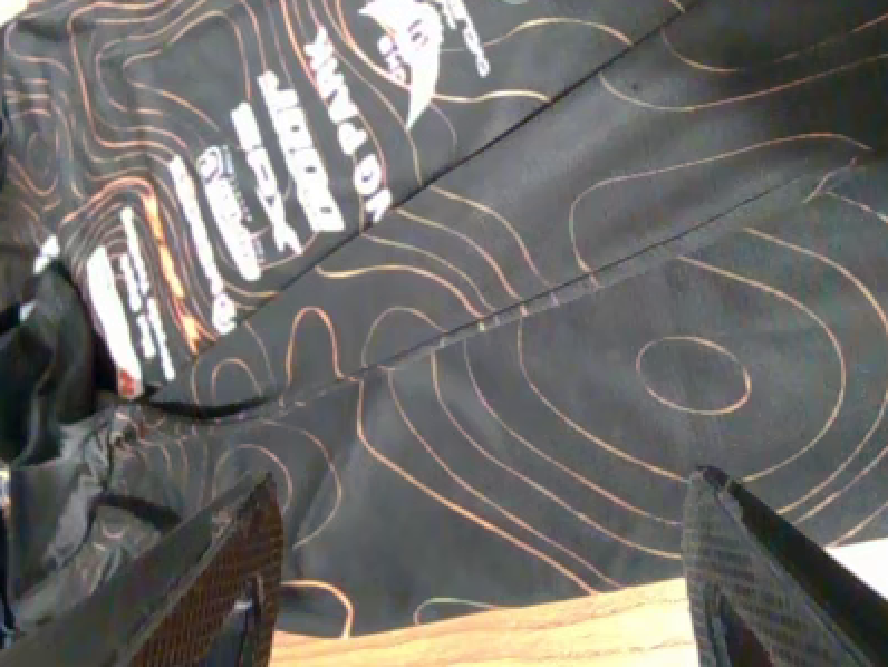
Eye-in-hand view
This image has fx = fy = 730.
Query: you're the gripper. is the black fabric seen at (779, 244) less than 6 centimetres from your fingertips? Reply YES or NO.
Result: NO
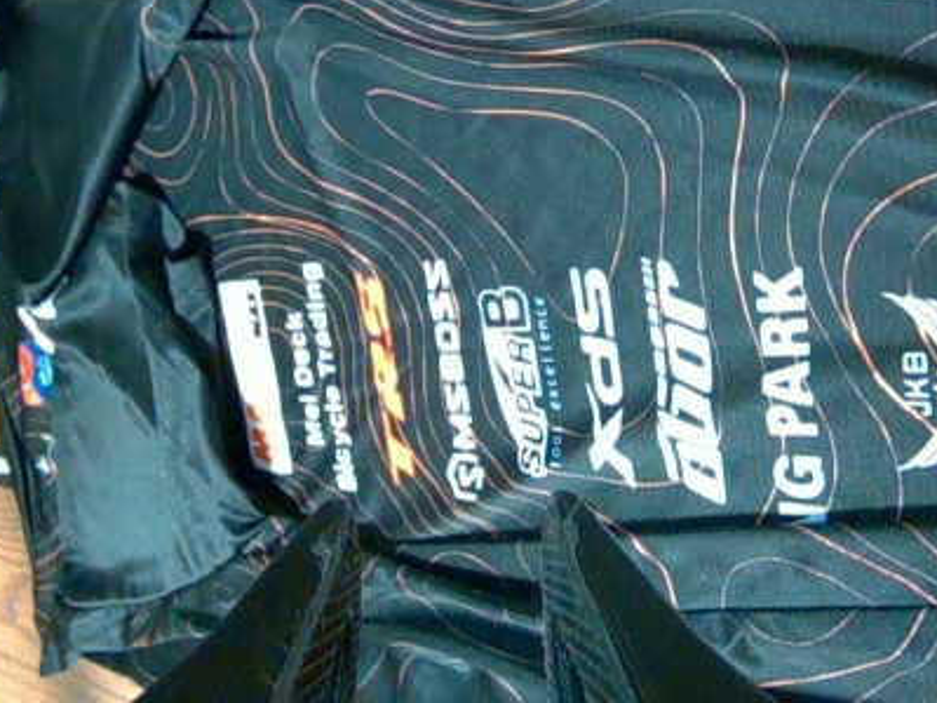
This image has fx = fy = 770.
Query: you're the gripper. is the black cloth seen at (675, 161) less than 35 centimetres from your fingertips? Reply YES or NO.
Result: YES
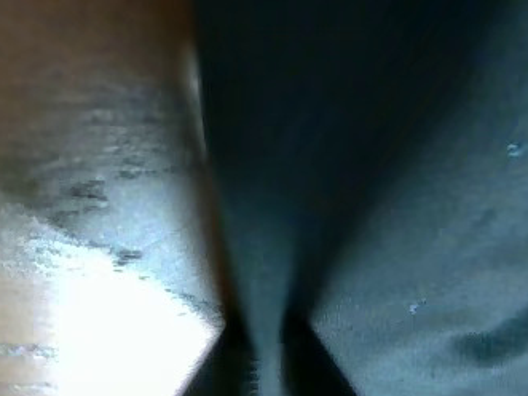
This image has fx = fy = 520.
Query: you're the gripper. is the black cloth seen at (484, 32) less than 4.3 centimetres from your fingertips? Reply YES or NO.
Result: NO
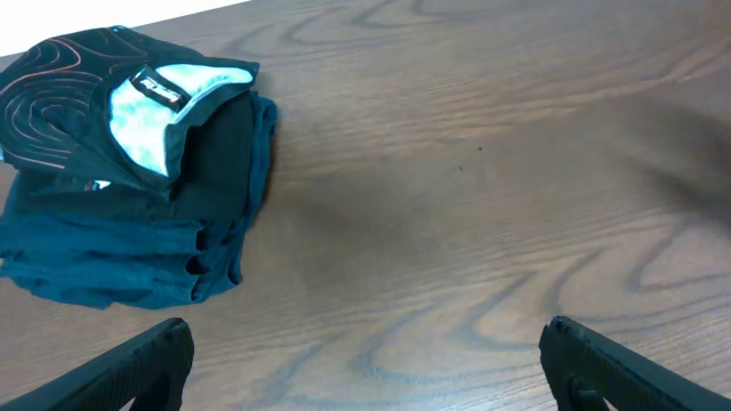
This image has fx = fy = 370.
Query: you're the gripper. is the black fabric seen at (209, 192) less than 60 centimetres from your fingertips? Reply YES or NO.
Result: YES
